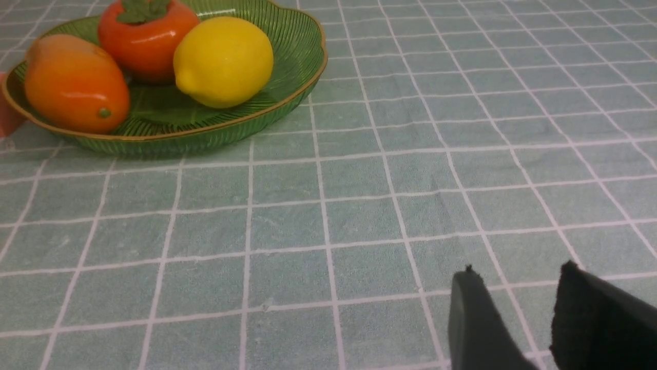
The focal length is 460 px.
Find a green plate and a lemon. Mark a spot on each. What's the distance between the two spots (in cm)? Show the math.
Green plate: pixel (158, 124), depth ≈ 37.6 cm
Lemon: pixel (224, 53), depth ≈ 35.8 cm
Gap in the image plane ≈ 7.7 cm
Depth gap = 37.6 - 35.8 = 1.8 cm
Total distance = √(gap in the image plane² + depth gap²) = √(7.7² + 1.8²) = 7.9 cm
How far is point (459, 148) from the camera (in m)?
0.352
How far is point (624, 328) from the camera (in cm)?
9.2
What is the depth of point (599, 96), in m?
0.402
